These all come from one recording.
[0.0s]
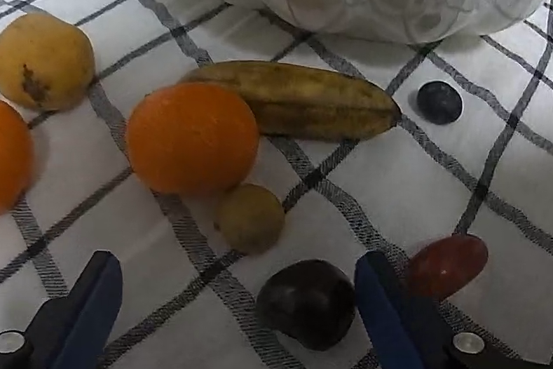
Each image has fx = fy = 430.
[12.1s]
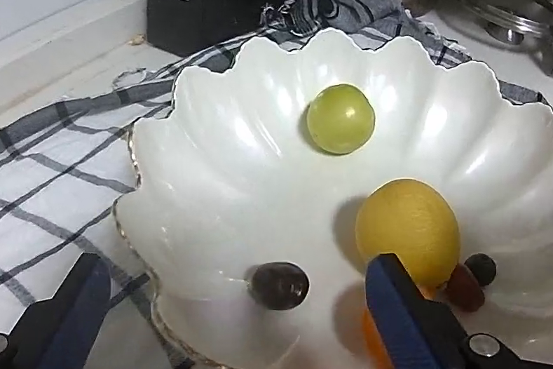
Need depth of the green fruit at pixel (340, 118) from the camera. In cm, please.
28.6
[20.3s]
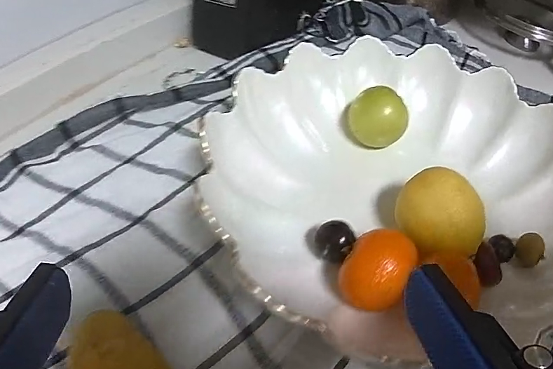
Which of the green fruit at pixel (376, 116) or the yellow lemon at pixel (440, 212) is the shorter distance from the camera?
yellow lemon
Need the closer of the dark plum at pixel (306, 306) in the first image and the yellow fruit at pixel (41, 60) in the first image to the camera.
dark plum
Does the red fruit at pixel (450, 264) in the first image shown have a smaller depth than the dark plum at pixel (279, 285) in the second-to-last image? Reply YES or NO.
YES
